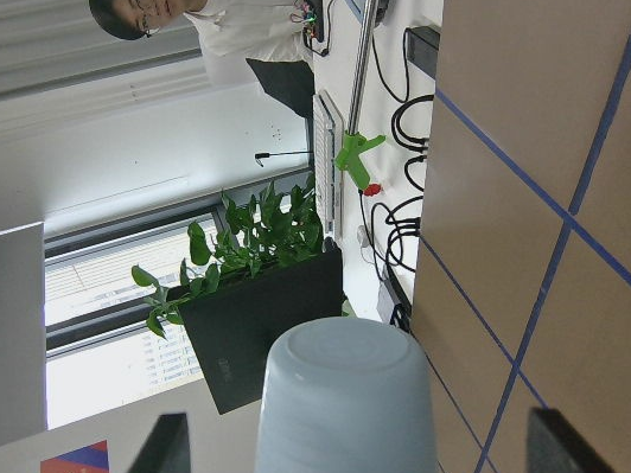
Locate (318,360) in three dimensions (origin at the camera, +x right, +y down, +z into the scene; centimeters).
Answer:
(0.1, 4.0, 17.9)

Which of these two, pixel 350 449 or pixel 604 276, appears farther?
pixel 604 276

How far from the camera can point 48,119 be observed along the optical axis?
3365 mm

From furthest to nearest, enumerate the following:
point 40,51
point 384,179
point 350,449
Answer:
point 40,51, point 384,179, point 350,449

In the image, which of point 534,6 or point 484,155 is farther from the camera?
point 484,155

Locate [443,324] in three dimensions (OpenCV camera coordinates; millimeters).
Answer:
(190, 131, 826)

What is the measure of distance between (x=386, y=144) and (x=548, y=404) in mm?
566

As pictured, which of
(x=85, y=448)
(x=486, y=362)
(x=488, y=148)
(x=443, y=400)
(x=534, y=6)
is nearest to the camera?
(x=534, y=6)

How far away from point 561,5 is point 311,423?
15.25 inches

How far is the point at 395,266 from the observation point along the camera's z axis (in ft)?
3.806

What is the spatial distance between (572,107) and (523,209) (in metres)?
0.130

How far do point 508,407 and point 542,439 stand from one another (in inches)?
24.34

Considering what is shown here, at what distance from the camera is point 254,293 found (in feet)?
3.301

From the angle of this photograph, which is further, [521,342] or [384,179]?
[384,179]

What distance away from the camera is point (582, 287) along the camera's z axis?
491 mm

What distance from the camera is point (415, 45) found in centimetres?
75.3

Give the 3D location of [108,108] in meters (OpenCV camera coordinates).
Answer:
(-1.303, -0.807, 3.453)

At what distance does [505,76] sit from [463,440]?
611 mm

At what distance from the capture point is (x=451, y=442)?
0.946 m

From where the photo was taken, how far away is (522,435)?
689 mm

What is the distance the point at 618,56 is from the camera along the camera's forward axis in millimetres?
380

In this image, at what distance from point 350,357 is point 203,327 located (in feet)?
2.890

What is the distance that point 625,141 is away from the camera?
39.6 cm
